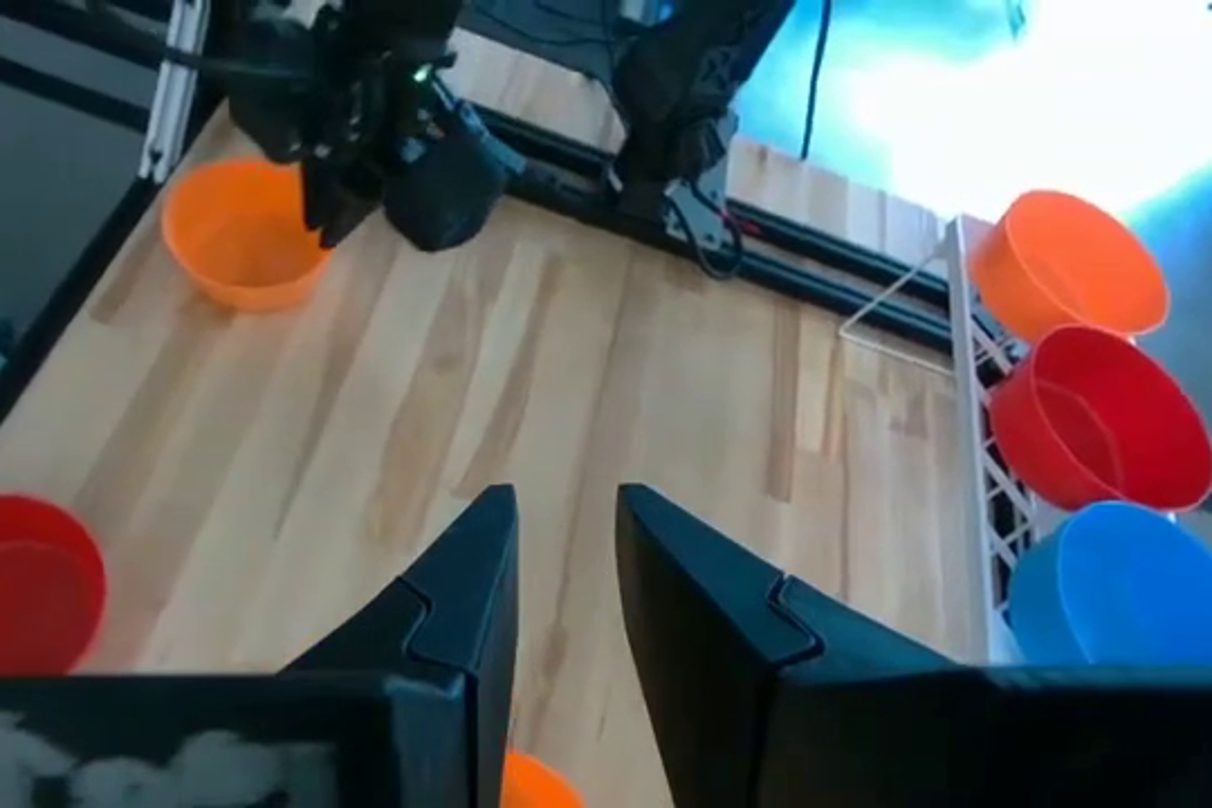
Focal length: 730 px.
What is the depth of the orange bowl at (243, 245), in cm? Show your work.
True size ≈ 11.6 cm
Edge pixels: (216, 161), (267, 307)
Apparent size = sqrt((267 - 216)^2 + (307 - 161)^2) = 155 px
Distance = focal length * true size / apparent size = 730 * 11.6 / 155 = 54.6 cm
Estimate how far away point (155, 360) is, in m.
0.500
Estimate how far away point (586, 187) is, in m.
0.652
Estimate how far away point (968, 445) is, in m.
0.436
